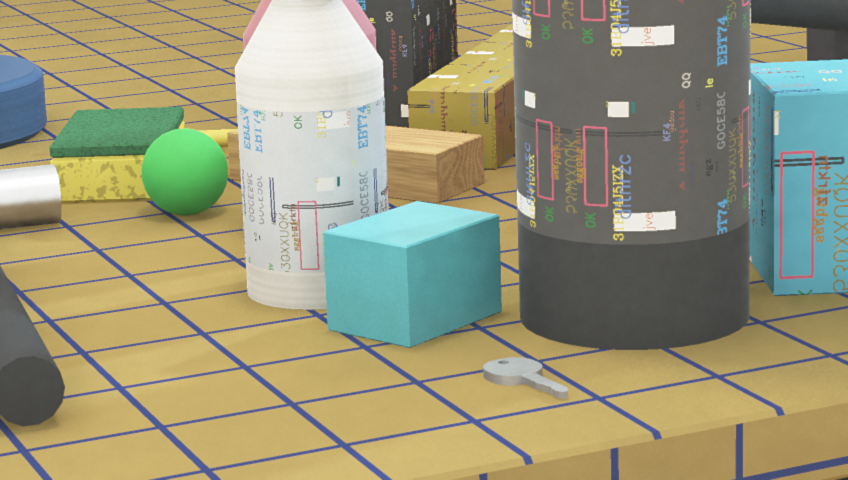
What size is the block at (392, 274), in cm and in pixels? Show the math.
Real size ≈ 6.9 cm
Opposite edges: (325, 276), (500, 272)
Size in pixels = √((500 - 325)² + (276 - 272)²) = 175 px
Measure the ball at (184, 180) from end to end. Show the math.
Real size ≈ 3.9 cm
Opposite edges: (184, 129), (184, 214)
Size in pixels = 214 - 129 = 85 px
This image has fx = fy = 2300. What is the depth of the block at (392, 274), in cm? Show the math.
Distance = focal length × real size / size in pixels = 2300 × 6.9 / 175 = 90.7 cm
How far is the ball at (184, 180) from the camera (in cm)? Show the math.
Distance = focal length × real size / size in pixels = 2300 × 3.9 / 85 = 105.5 cm
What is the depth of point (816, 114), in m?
0.88
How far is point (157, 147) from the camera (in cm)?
104.6
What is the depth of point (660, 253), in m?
0.83
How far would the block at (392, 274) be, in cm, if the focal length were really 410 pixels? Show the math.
Distance = focal length × real size / size in pixels = 410 × 6.9 / 175 = 16.2 cm
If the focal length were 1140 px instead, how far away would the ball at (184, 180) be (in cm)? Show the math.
Distance = focal length × real size / size in pixels = 1140 × 3.9 / 85 = 52.3 cm
